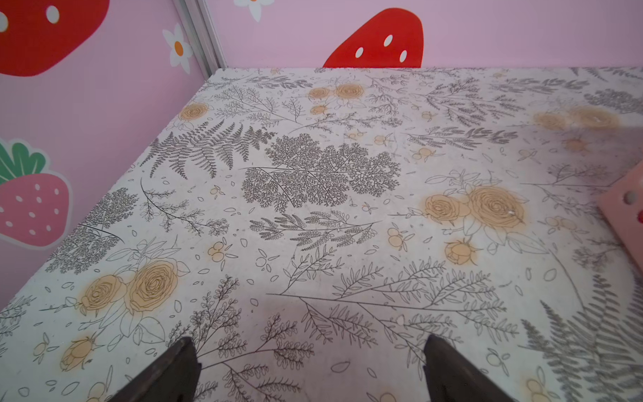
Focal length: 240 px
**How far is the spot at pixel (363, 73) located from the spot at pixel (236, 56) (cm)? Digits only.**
24.4

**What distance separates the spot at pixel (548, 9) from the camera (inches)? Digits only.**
12.7

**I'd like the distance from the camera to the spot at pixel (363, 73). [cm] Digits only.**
35.4

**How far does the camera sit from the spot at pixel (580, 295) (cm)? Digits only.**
15.1

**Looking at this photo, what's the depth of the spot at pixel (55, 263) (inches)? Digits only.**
8.1

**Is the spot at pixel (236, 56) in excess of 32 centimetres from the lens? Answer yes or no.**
Yes.

